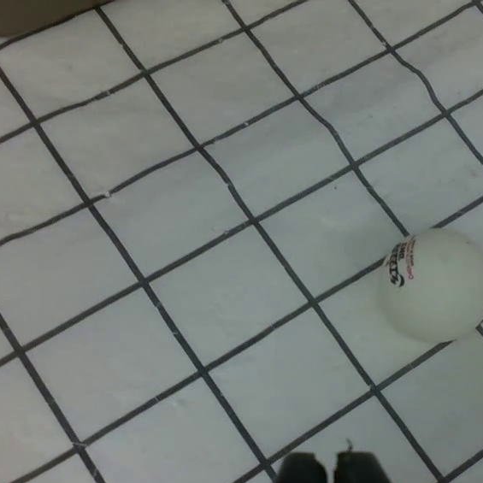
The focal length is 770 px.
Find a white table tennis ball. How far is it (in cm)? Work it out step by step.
Position in the image: (434, 283)
Endpoints: (402, 331), (469, 241)
Size in the image = sqrt((469 - 402)^2 + (331 - 241)^2) = 112 px
True size: about 3.9 cm
Distance from the camera = focal length * true size / size in the image = 770 * 3.9 / 112 = 26.8 cm
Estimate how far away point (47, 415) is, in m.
0.261
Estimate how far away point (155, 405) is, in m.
0.266
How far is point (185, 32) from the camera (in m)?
0.324
